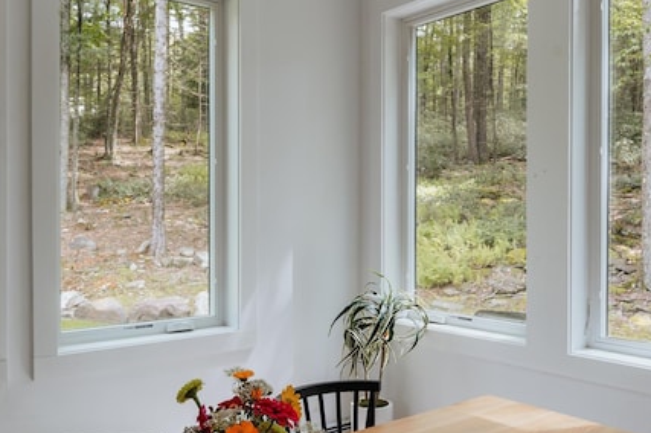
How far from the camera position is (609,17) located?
2590mm

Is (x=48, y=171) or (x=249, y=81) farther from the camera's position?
(x=249, y=81)

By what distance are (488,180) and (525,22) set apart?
701 mm

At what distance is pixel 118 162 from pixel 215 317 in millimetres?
851

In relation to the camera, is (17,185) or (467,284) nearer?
(17,185)

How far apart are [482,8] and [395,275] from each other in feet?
4.48

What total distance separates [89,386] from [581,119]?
2239mm

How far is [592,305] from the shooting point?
8.42 feet

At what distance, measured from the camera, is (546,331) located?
259 cm

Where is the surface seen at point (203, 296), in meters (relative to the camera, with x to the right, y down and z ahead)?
(-0.58, 0.38, 2.94)

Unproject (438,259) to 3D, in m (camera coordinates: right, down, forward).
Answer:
(0.57, 0.22, 3.20)

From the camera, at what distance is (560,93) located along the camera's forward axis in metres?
2.57

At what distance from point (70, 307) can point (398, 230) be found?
1692 mm

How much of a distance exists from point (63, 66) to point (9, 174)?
54 cm

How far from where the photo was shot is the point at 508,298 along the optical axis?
2875mm

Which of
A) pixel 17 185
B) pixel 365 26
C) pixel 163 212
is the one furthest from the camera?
pixel 365 26

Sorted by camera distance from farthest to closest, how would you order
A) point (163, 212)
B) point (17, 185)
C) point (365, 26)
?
point (365, 26) > point (163, 212) > point (17, 185)

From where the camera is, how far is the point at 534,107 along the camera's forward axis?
267 cm

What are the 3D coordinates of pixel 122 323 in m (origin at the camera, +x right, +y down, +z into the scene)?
(-0.88, 0.47, 2.68)

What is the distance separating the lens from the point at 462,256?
308 cm

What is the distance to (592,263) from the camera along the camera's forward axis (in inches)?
101

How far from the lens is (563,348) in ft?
8.29
